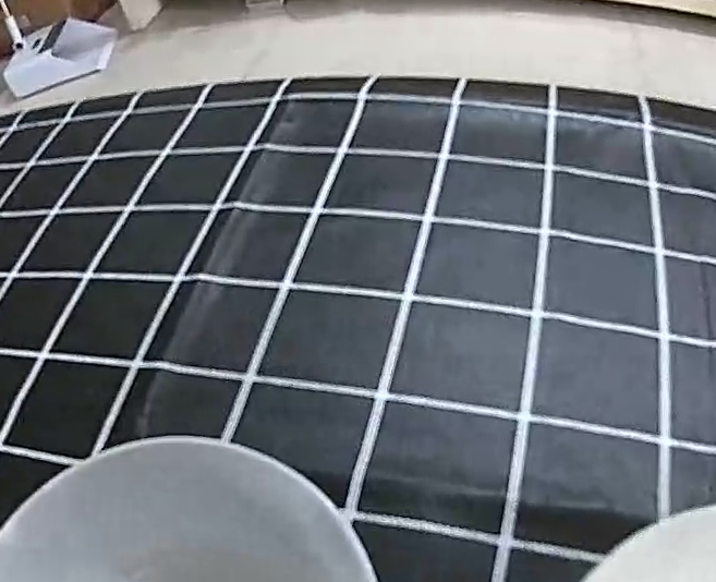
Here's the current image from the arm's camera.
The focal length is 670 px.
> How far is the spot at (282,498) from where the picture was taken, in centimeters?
Estimated at 15.8 centimeters.
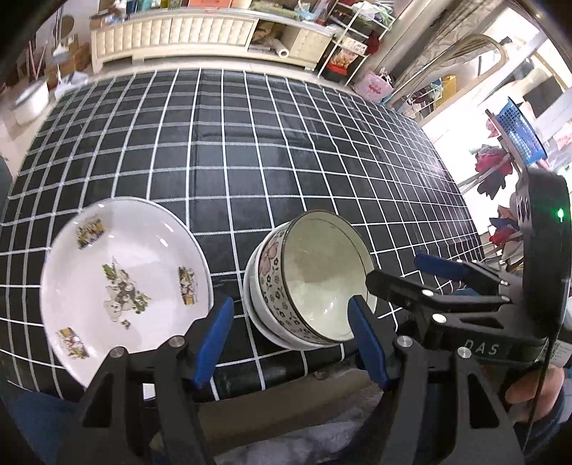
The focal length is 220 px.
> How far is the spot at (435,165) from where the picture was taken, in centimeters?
Estimated at 56.9 centimeters.
